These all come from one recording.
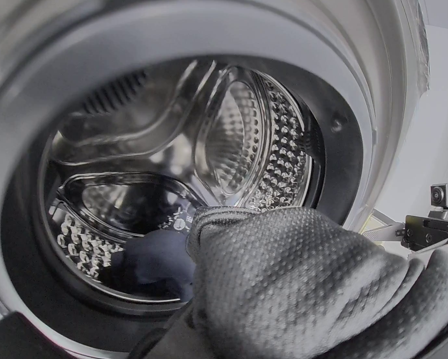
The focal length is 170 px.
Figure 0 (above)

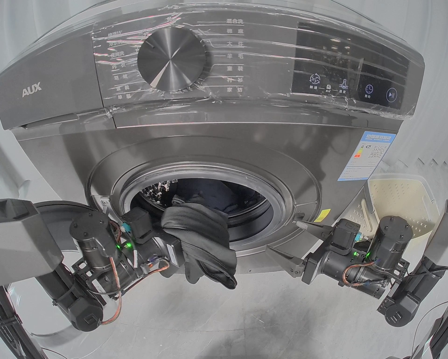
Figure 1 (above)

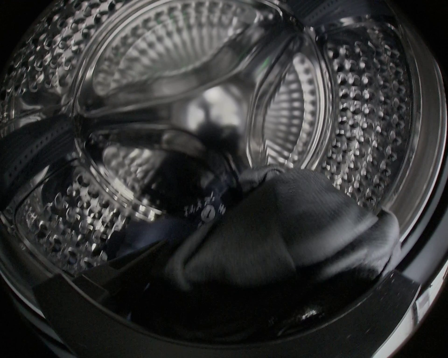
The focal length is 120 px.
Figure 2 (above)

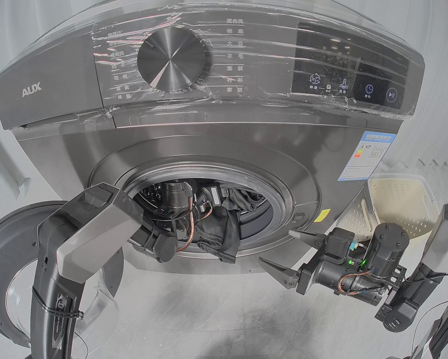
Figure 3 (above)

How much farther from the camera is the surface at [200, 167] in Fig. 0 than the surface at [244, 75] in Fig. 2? 9.8 inches
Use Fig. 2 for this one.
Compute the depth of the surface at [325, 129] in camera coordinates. 8.5 inches
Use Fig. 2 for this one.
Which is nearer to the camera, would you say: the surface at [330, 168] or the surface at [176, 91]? the surface at [176, 91]
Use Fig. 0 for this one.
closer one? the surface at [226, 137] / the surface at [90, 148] the surface at [90, 148]
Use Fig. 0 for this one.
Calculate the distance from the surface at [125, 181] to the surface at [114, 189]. 1.2 inches
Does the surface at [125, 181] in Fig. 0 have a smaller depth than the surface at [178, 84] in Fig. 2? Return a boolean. false
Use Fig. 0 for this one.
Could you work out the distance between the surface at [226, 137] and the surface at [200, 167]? 3.8 inches
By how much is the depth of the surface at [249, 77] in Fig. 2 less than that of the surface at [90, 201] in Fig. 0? 6.9 inches
